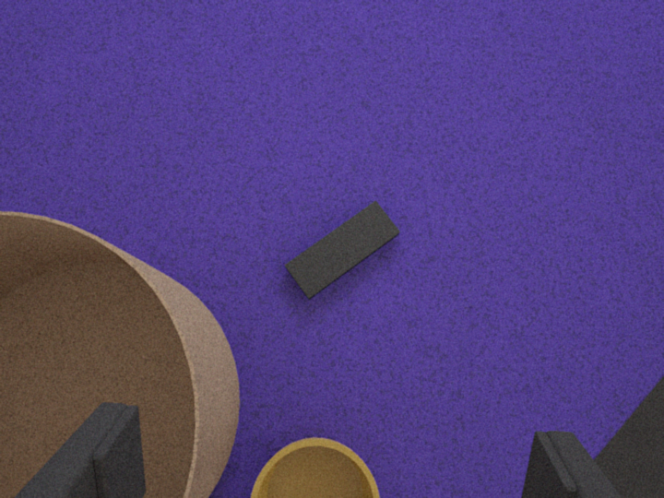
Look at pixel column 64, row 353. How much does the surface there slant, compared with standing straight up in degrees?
90

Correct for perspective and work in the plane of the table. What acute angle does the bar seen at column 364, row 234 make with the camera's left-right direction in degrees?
36

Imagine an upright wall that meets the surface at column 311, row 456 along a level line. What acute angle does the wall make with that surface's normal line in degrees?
0

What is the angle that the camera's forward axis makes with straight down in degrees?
12

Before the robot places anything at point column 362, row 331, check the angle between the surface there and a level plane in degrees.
0

